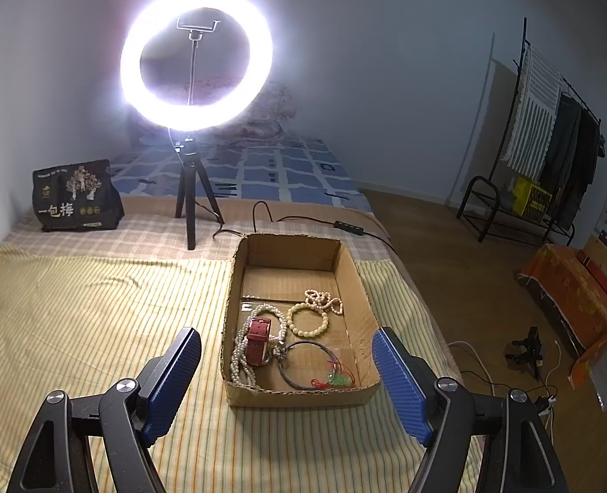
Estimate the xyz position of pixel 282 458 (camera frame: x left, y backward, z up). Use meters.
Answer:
(0.018, -0.210, -0.213)

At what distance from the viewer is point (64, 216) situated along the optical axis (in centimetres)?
41.8

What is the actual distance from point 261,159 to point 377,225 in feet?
1.860

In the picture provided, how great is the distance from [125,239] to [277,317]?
35.1 centimetres

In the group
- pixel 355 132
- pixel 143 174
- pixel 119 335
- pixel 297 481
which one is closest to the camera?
pixel 297 481

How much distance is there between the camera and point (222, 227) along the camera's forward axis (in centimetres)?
54.7

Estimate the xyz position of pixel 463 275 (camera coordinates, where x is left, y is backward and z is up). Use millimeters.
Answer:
(-803, -1177, -134)

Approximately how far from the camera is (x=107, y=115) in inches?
31.19

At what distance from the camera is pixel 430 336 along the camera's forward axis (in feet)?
1.235

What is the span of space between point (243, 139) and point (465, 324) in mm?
1220

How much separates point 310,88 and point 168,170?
1078mm

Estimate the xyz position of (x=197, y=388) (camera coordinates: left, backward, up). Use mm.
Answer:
(118, -258, -160)

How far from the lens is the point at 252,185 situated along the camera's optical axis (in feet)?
2.615

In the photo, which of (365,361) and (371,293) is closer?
(365,361)

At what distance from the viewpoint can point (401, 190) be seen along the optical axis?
74.56 inches

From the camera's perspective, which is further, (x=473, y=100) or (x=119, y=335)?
(x=473, y=100)

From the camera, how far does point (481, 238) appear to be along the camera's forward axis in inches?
59.27

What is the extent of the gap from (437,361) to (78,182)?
741mm

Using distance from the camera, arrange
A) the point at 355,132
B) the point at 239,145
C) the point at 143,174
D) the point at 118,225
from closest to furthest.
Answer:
1. the point at 118,225
2. the point at 143,174
3. the point at 239,145
4. the point at 355,132

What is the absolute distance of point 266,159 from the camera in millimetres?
1031

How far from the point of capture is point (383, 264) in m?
0.509

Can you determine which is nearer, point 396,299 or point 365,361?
point 365,361
